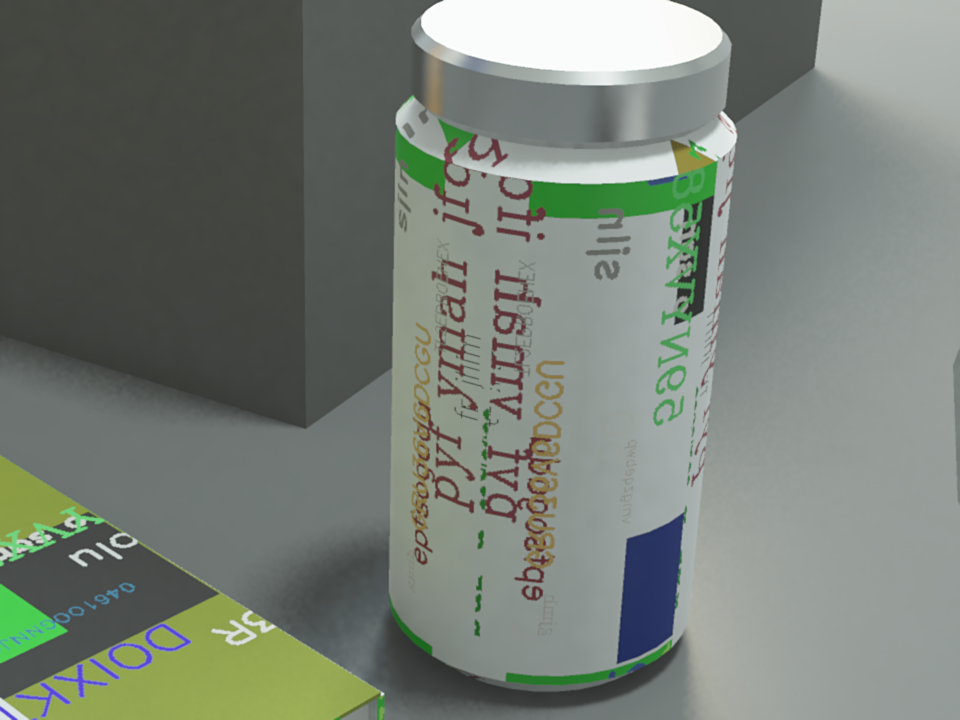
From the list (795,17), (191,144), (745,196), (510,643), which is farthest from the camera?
(795,17)

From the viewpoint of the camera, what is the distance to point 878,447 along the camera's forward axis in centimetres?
50.7

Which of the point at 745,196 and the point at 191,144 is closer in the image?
the point at 191,144

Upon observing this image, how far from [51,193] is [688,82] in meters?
0.234

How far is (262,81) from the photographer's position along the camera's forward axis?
1.538 ft

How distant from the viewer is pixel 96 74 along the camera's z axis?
495mm

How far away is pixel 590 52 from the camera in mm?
351

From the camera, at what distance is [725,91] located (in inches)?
14.30

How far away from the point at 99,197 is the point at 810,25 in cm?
39.5

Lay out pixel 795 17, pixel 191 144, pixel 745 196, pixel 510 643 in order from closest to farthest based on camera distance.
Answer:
pixel 510 643, pixel 191 144, pixel 745 196, pixel 795 17

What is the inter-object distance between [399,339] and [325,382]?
12.7cm

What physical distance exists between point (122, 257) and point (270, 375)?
0.178 feet

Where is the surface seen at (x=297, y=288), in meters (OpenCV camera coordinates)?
(-0.048, -0.019, 0.488)

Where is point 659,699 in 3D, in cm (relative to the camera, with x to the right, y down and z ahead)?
(3.9, 7.3, 40.1)

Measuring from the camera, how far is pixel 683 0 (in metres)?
0.669

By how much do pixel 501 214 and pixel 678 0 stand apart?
0.337 metres

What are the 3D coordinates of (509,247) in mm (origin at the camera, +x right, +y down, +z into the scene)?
(6, -21, 352)

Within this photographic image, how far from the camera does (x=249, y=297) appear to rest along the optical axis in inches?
19.59

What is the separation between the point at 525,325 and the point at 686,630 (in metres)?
0.103

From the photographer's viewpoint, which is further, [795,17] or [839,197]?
[795,17]

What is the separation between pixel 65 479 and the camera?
477 mm

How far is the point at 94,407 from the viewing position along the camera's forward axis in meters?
0.512

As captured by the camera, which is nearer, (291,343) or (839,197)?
(291,343)
